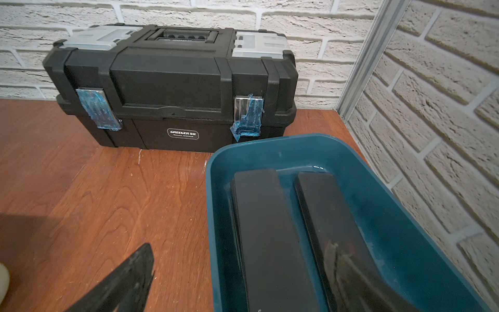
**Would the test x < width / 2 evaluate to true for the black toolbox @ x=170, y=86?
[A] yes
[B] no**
A

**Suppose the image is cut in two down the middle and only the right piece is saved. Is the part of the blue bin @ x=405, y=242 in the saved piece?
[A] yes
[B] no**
A

